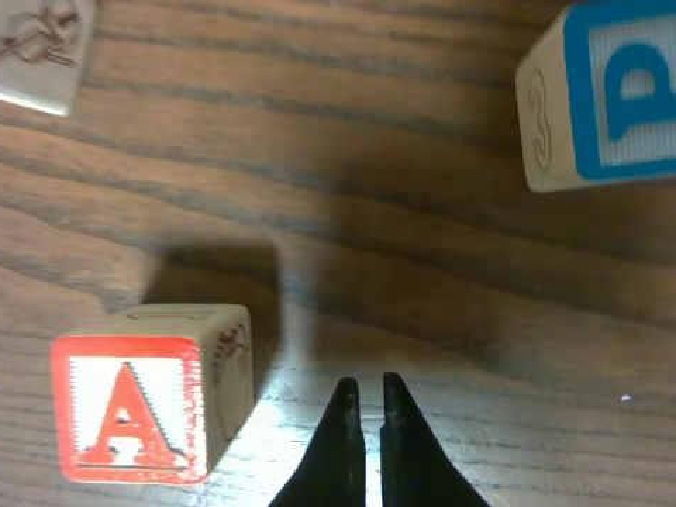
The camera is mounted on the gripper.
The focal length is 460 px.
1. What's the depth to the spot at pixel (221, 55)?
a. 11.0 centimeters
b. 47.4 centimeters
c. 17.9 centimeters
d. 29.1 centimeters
a
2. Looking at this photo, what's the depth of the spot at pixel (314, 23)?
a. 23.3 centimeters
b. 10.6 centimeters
b
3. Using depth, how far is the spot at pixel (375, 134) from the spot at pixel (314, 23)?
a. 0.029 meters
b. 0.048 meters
a
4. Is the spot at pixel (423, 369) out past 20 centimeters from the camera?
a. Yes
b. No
b
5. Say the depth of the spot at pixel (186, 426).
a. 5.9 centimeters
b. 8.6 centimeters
b
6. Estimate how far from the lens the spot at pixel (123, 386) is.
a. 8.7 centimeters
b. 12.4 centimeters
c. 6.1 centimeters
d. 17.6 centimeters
a
